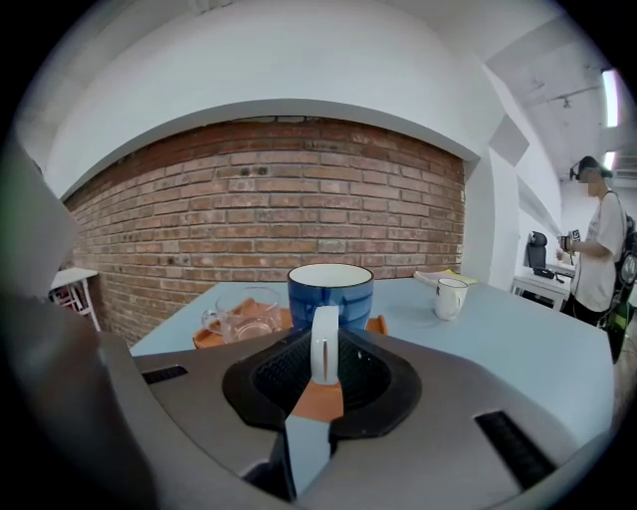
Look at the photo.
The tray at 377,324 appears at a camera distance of 8.1 in.
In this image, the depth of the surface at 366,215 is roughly 23.2 in.
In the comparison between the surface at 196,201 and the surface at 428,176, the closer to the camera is the surface at 196,201.
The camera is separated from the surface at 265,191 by 20.7 in.
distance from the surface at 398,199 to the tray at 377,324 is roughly 22.6 in
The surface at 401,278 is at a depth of 25.8 in.
